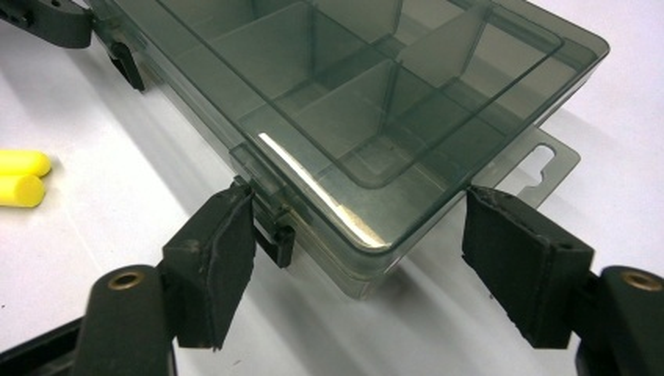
1. Straight-line distance, the surface at <609, 71> to the surface at <155, 105>? Give it in inches. Roughly is fine. Answer in JSON.
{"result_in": 10}
2. Looking at this photo, is the surface at <609, 71> or the surface at <268, 289> farther from where the picture was taken? Answer in JSON.
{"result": "surface at <609, 71>"}
3. I need to know: is the surface at <74, 118> over 9 inches from the camera? Answer in JSON.
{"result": false}
